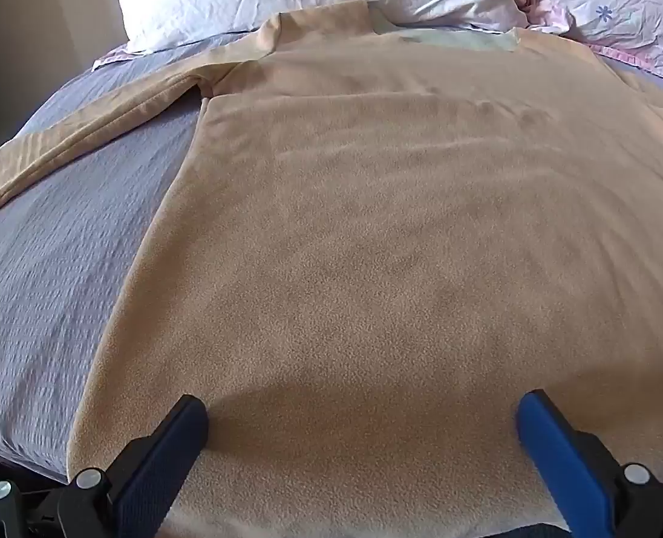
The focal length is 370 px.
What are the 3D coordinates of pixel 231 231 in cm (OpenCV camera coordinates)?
(-4.4, -1.6, 15.9)

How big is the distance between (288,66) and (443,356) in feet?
0.788

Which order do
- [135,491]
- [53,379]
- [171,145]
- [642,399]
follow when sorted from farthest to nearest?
[171,145], [53,379], [642,399], [135,491]

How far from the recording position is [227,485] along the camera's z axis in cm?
9.5

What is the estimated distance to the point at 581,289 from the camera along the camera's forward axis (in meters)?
0.128

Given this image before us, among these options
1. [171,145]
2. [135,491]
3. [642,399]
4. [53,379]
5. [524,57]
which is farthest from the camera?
[524,57]

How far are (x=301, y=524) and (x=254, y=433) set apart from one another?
0.103ft

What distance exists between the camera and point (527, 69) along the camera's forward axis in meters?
0.278

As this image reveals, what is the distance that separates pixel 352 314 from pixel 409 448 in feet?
0.163

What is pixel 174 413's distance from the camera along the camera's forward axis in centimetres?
9.4

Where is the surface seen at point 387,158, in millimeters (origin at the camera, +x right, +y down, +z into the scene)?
(28, -58, 186)

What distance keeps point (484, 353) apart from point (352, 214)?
0.266 ft

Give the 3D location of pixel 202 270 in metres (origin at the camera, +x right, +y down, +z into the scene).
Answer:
(-0.053, 0.000, 0.146)

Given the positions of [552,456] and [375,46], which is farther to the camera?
[375,46]

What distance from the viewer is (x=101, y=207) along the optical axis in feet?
0.607

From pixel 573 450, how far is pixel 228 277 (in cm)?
13.0

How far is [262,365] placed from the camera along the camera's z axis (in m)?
0.119

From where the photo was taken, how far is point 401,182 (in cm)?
17.3

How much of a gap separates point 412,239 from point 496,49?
12.15 inches

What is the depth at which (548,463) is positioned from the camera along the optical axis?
7.6 centimetres

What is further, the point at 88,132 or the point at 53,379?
the point at 88,132

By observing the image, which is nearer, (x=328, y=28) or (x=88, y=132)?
(x=88, y=132)

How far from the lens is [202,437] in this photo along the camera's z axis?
0.101m
